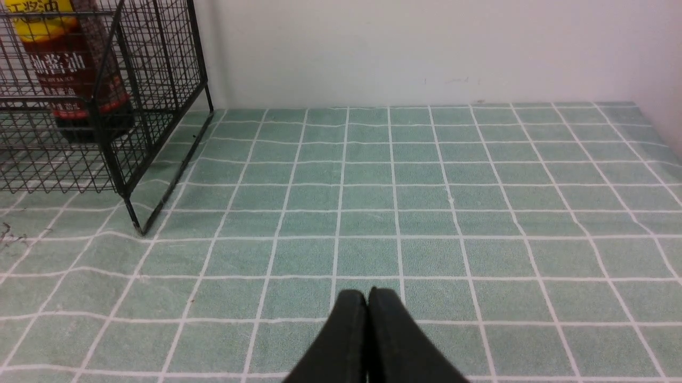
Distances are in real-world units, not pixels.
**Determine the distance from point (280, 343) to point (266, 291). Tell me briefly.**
They're about 4.6 cm apart.

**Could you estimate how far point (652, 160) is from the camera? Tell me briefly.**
Close to 45.3 cm.

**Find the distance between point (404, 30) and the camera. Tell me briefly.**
It's roughly 51.8 cm from the lens.

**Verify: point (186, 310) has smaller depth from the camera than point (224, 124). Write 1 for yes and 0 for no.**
1

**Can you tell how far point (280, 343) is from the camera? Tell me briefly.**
29.3 cm from the camera.

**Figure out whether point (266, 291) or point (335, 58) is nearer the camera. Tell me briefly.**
Looks like point (266, 291).

